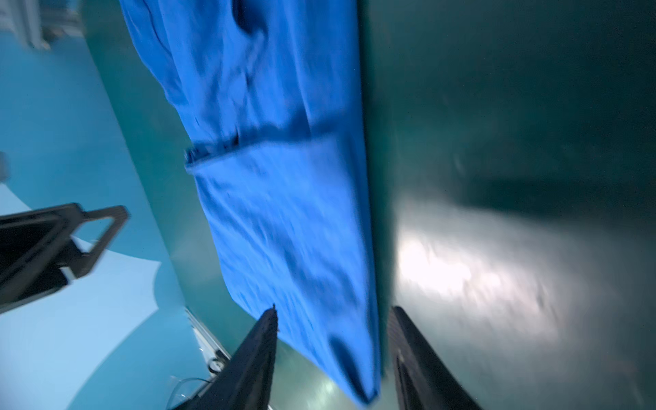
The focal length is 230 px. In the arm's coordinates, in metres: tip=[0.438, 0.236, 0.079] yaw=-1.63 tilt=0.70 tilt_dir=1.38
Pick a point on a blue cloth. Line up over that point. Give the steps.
Blue cloth: at (254, 66)
Where the gripper would land: (392, 249)
Offset right in the image ≈ -0.106 m
Offset up in the image ≈ 0.099 m
Image right, in the arm's axes = (cos(yaw), sin(yaw)) = (cos(-1.63), sin(-1.63)) = (-0.059, -0.998)
Image up, in the arm's axes = (-sin(yaw), cos(yaw)) = (0.998, -0.059)
Move = offset right × image right + offset up × image up = -0.106 × (-0.059, -0.998) + 0.099 × (0.998, -0.059) = (0.105, 0.100) m
Target = tip + move = (0.438, 0.236) + (0.105, 0.100) = (0.543, 0.336) m
Distance to move = √(0.105² + 0.100²) = 0.145 m
Lined up already (within 0.02 m)? 0.145 ≥ 0.02, so no
